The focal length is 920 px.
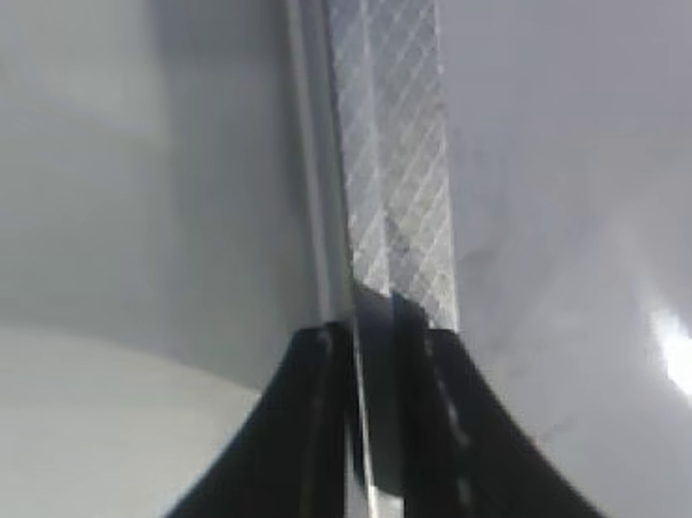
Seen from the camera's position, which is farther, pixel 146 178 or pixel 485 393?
pixel 146 178

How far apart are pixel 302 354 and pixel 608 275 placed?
0.076m

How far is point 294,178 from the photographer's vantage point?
137 millimetres

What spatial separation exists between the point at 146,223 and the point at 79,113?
0.059 ft

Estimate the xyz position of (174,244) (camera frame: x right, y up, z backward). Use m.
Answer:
(-0.024, 0.002, -0.132)

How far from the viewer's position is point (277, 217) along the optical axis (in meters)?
0.137

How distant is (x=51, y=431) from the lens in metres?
0.134

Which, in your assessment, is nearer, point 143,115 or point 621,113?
point 143,115

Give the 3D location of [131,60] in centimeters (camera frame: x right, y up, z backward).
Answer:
(-2.9, 2.6, -12.1)

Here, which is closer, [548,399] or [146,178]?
[146,178]

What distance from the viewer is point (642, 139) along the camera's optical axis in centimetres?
15.6

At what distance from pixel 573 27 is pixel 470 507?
90 mm

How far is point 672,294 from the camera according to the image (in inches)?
6.66

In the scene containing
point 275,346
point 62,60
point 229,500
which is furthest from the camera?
point 275,346

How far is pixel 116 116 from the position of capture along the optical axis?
123 millimetres

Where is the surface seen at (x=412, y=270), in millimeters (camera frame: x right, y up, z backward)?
(9, -2, -127)

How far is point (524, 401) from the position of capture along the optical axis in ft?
0.546

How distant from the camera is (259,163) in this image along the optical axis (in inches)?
5.26

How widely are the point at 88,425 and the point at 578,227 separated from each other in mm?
85

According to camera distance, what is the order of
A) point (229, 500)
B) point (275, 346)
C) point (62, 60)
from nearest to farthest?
1. point (229, 500)
2. point (62, 60)
3. point (275, 346)

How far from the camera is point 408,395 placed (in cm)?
11.2

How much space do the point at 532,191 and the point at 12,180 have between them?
0.081 metres

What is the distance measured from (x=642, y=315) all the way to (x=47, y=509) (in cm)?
10.4
